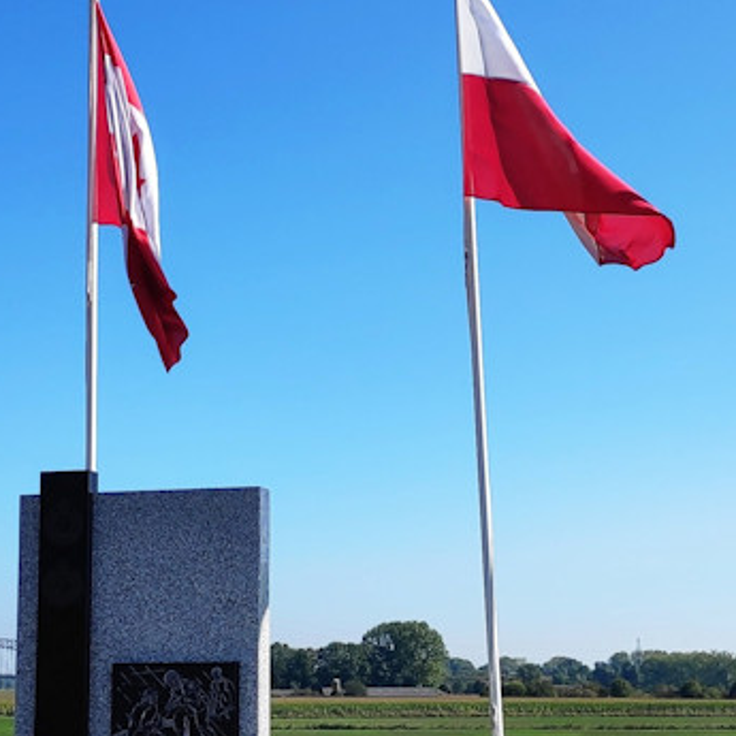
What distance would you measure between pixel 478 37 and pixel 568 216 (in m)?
1.73

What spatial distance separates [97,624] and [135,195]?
3827 millimetres

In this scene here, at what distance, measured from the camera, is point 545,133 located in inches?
477

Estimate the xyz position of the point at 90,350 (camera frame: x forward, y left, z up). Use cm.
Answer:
(1244, 226, 14)

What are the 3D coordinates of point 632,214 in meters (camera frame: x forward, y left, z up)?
(11.48, -1.93, 1.12)

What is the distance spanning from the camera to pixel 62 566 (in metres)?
10.8

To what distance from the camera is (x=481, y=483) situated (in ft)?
42.1

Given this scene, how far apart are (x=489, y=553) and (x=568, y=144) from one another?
11.2 ft

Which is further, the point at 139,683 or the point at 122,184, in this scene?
the point at 122,184

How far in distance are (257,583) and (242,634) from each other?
1.19 feet

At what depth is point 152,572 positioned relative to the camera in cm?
1068

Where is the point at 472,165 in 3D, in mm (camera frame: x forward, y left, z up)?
(12520, -831, 1617)

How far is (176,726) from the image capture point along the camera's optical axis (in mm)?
10373

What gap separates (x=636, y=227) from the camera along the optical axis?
39.1 feet

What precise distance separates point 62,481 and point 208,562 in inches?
50.6

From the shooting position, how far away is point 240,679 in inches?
405

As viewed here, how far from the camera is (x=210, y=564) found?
34.6 ft

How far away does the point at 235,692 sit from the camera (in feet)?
33.7

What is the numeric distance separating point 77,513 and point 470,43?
16.7ft

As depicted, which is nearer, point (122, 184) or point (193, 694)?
point (193, 694)
